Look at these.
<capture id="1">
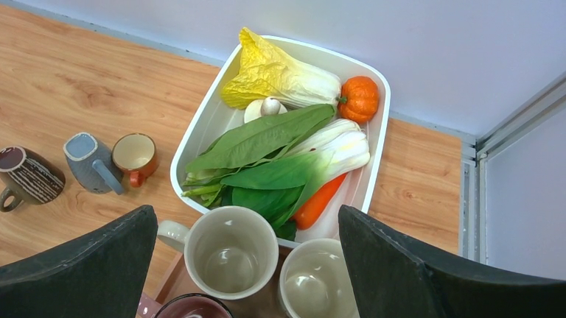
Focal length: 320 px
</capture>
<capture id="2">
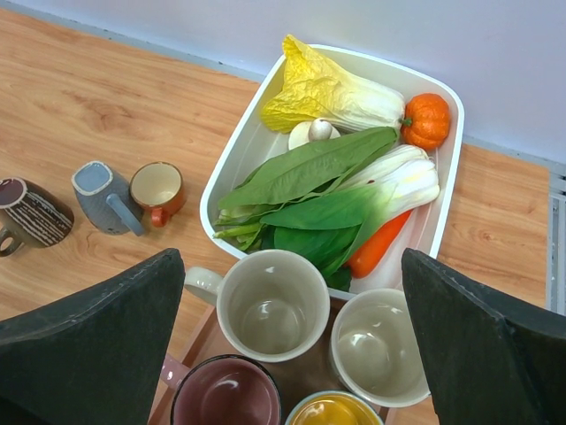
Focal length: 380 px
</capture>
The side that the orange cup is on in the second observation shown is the left.
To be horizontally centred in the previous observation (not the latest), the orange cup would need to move right.
